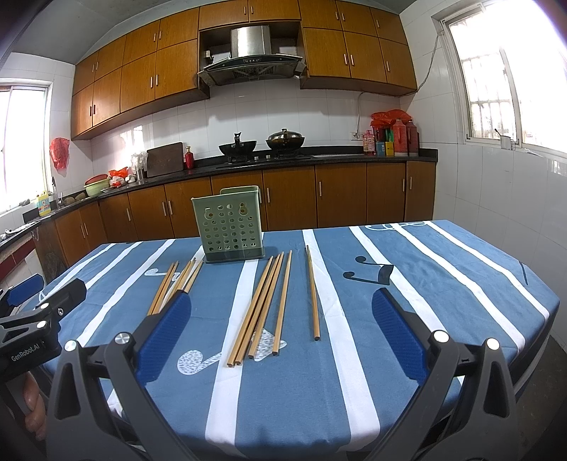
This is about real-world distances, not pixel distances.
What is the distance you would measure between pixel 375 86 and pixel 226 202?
6.704 ft

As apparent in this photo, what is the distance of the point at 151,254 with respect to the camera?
0.499 meters

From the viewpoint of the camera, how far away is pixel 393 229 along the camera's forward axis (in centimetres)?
54.6

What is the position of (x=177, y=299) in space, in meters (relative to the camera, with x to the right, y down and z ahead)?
(-0.055, 0.035, 0.100)

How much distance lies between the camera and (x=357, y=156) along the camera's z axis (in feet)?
5.200

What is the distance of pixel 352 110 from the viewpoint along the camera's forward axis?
1874 mm

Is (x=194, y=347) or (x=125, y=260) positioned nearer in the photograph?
(x=194, y=347)

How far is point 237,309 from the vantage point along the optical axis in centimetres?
30.3

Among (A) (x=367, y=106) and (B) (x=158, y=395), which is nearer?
(B) (x=158, y=395)

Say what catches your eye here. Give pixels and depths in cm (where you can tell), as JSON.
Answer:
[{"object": "single chopstick", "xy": [313, 294], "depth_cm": 31.8}, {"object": "window", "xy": [496, 89]}]

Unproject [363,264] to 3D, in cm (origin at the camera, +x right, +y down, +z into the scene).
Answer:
(15.6, 6.3, 39.6)

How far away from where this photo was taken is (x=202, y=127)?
6.002ft

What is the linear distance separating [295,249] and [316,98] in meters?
1.909

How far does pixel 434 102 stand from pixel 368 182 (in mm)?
1072

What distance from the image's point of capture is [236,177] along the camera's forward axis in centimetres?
148.9

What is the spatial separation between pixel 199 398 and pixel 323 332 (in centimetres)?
16.8

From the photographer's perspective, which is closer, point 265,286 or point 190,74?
point 265,286

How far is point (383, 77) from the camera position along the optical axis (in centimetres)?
144.4
